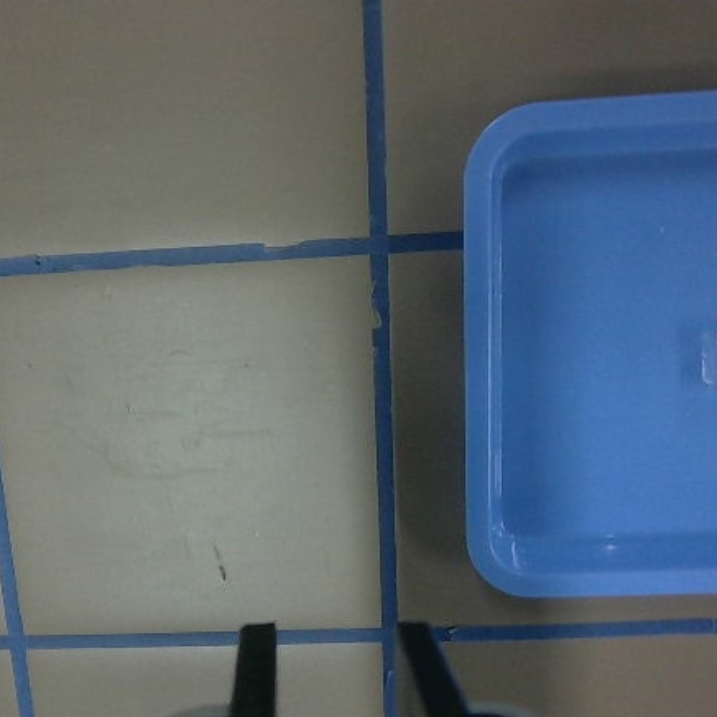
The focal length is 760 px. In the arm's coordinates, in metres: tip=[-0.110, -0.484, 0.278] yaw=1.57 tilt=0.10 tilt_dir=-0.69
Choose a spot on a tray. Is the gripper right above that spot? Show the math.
Tray: pixel (630, 222)
Where the gripper would land: (330, 402)
Error right in the image ≈ 0.163 m
Error up in the image ≈ 0.099 m
Image right, in the arm's axes = (cos(yaw), sin(yaw)) = (cos(1.57), sin(1.57)) = (0.001, 1.000)
Image up, in the arm's axes = (-sin(yaw), cos(yaw)) = (-1.000, 0.001)
Move = error right × image right + error up × image up = 0.163 × (0.001, 1.000) + 0.099 × (-1.000, 0.001) = (-0.099, 0.163) m
New position = tip + move = (-0.110, -0.484) + (-0.099, 0.163) = (-0.209, -0.321) m
Length of the move = √((-0.099)² + 0.163²) = 0.191 m
Lined up (within 0.02 m)? 0.191 ≥ 0.02, so no
